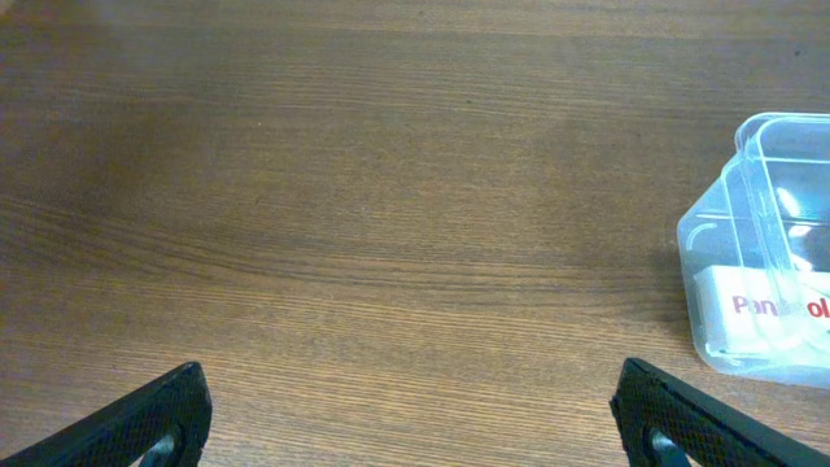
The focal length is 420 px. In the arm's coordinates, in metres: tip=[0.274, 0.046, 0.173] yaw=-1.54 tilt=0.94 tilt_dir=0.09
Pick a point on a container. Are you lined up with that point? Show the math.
Container: pixel (754, 228)
Spot straight below the gripper: (435, 427)
Offset right in the image ~ 0.164 m
Offset up in the image ~ 0.088 m
Image right, in the arm's axes = (cos(yaw), sin(yaw)) = (cos(-1.54), sin(-1.54)) = (0.031, -1.000)
Image up, in the arm's axes = (-sin(yaw), cos(yaw)) = (1.000, 0.031)
Move = offset right * image right + offset up * image up = 0.164 * (0.031, -1.000) + 0.088 * (1.000, 0.031) = (0.093, -0.161) m
Goal = tip + move = (0.274, 0.046) + (0.093, -0.161) = (0.367, -0.115) m
Length of the move = sqrt(0.093**2 + (-0.161)**2) = 0.186 m
Lined up (within 0.02 m)? 0.186 >= 0.02, so no
